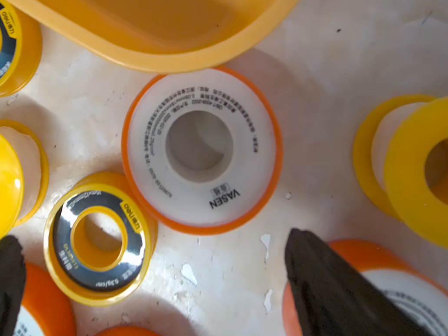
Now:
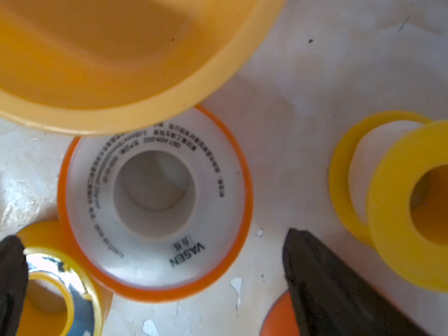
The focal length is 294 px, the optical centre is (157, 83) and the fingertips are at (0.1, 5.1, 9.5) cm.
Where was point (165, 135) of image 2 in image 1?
[209, 99]
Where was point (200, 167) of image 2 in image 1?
[237, 127]
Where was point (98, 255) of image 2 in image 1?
[151, 193]
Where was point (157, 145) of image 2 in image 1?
[202, 106]
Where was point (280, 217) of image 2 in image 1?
[307, 183]
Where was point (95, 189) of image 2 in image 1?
[150, 139]
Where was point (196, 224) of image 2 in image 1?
[233, 173]
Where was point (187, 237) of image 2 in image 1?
[225, 184]
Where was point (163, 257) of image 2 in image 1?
[204, 199]
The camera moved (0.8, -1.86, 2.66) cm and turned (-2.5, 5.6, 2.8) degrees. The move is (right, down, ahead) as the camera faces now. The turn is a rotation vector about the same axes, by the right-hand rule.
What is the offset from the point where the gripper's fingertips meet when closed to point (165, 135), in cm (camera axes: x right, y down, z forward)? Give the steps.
Same point in image 1: (209, 99)
Lens distortion: small
Corrected for the turn = (209, 99) rotated by (2.5, -5.6, -2.8) degrees = (180, 84)
Parallax in y = 84 - 135 = -51 px
Pixels from centre = 84 - 83 = 1 px
Depth = (focal length * move down - pixels from centre * move ahead) / parallax = (294 * (-1.86) - 1 * 2.66) / (-51) = (-546.84 - 2.66) / (-51) = -549.5 / (-51) = 10.8 cm
Right of the camera = (x - centre x) * depth / focal length = (165 - 157) * 10.8 / 294 = 0.3 cm
Down from the camera = (y - centre y) * depth / focal length = (135 - 83) * 10.8 / 294 = 1.9 cm
Offset = (right, down, depth) - fingertips = (0.3, 1.9, 10.8) - (0.1, 5.1, 9.5) = (0.2, -3.2, 1.3) cm
Between the fingers? no
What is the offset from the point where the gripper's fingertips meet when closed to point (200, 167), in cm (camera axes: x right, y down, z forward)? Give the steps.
Same point in image 1: (237, 127)
Lens distortion: small
Corrected for the turn = (237, 127) rotated by (2.5, -5.6, -2.8) degrees = (208, 110)
Parallax in y = 110 - 167 = -57 px
Pixels from centre = 110 - 83 = 27 px
Depth = (focal length * move down - pixels from centre * move ahead) / parallax = (294 * (-1.86) - 27 * 2.66) / (-57) = (-546.84 - 71.82) / (-57) = -618.66 / (-57) = 10.9 cm
Right of the camera ~ 1.6 cm
Down from the camera ~ 2.9 cm
Offset = (right, down, depth) - fingertips = (1.6, 2.9, 10.9) - (0.1, 5.1, 9.5) = (1.5, -2.2, 1.4) cm
Between the fingers? no
